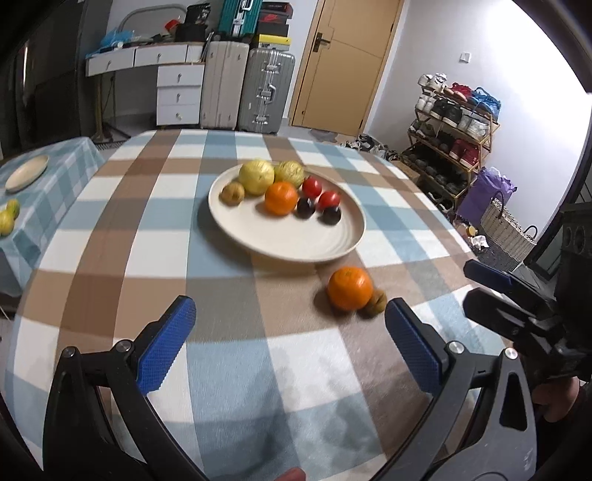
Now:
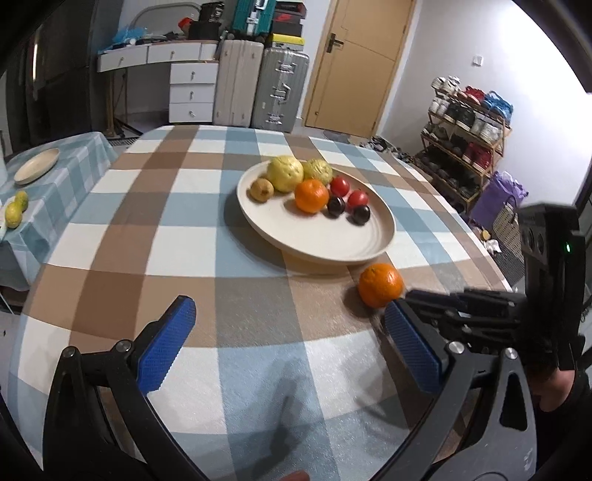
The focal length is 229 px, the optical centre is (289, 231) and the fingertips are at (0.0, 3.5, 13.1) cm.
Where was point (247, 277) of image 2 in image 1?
[216, 277]
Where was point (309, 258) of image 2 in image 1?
[276, 258]
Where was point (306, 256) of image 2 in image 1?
[273, 257]
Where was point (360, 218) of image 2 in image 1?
[331, 218]
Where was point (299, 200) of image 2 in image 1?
[269, 203]
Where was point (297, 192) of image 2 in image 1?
[267, 194]
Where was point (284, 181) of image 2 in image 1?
[255, 184]
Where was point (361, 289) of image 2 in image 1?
[330, 289]
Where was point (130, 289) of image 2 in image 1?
[111, 290]
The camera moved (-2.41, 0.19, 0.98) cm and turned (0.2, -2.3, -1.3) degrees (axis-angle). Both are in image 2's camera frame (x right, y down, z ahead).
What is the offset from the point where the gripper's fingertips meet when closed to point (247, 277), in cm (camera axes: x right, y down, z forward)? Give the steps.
In image 1: (216, 277)
Lens distortion: too large to triangulate
Estimated depth ≈ 19.7 cm
Right of the camera ≈ -3.8 cm
Down from the camera ≈ 4.1 cm
From the fingertips = (right, down, depth) − fingertips = (-3.8, 4.1, 19.7) − (0.0, 3.5, 13.1) = (-3.8, 0.6, 6.6) cm
Between the fingers? no
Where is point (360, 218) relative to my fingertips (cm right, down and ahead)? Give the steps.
In image 1: (331, 218)
Lens distortion: too large to triangulate
Estimated depth ≈ 28.0 cm
Right of the camera ≈ 9.0 cm
Down from the camera ≈ -1.6 cm
From the fingertips = (right, down, depth) − fingertips = (9.0, -1.6, 28.0) − (0.0, 3.5, 13.1) = (9.0, -5.1, 14.9) cm
Between the fingers? no
